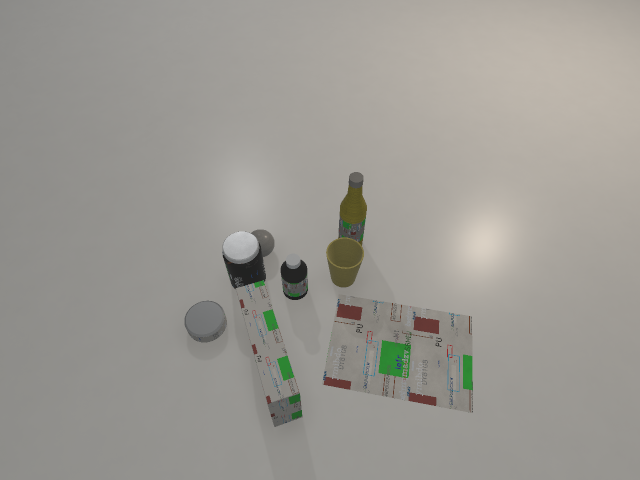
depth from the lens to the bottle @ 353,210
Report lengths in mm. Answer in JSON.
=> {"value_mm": 972}
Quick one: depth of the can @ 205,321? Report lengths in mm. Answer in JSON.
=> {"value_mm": 947}
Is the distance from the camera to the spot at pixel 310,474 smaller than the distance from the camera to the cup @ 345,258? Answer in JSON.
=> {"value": true}
